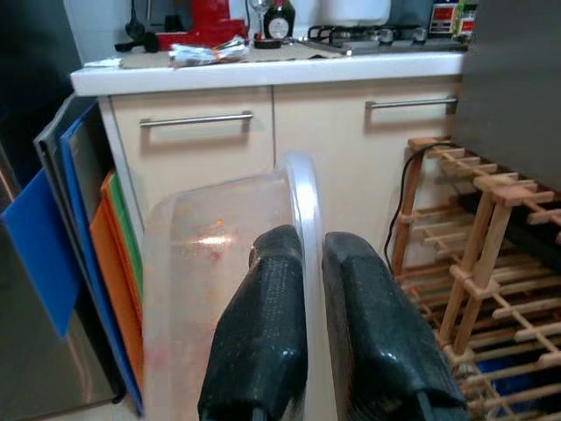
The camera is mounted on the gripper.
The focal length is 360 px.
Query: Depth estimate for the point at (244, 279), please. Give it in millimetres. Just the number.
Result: 74
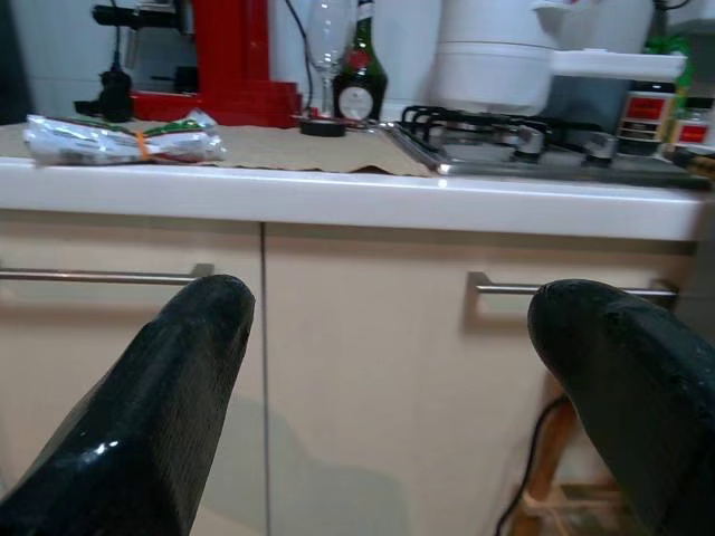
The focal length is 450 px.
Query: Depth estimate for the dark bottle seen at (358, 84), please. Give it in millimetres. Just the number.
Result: 769
